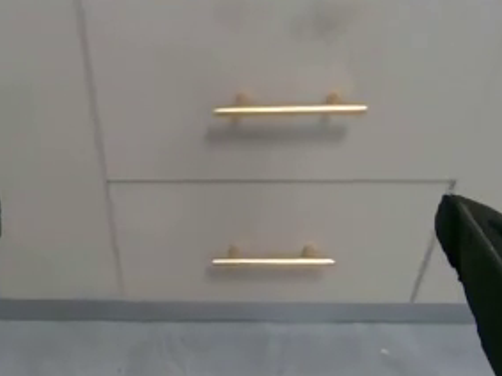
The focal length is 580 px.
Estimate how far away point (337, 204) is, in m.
0.678
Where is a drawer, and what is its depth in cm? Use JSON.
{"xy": [366, 222], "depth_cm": 69.6}
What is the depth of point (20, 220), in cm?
72.9
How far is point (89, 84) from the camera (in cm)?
59.3
